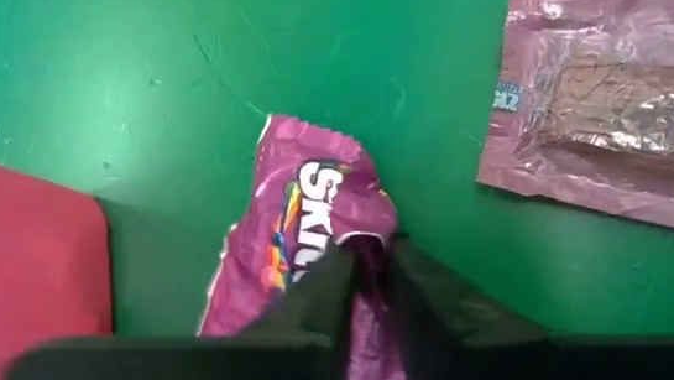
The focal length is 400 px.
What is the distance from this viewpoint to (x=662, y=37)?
99mm

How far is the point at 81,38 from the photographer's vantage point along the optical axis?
0.563 ft

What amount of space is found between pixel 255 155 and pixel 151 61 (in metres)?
0.065

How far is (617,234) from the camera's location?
9.9cm

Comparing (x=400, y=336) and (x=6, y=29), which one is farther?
(x=6, y=29)

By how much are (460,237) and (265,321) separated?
6.6cm

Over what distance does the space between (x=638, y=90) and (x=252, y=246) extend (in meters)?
0.109

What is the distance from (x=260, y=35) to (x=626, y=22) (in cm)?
11.0

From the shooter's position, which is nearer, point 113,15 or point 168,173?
point 168,173

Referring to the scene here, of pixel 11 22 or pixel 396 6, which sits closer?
pixel 396 6

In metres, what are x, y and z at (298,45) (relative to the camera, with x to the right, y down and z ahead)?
(-0.013, -0.049, 0.135)

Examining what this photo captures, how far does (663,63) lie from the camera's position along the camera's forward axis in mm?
98

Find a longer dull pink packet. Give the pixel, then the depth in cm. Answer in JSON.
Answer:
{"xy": [627, 103], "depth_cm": 9.9}

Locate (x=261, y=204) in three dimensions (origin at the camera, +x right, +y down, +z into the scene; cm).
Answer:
(-2.2, 0.4, 11.7)

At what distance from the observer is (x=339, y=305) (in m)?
0.068

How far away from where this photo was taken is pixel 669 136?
95 millimetres

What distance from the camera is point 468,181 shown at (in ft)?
0.366

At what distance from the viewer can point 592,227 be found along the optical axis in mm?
100
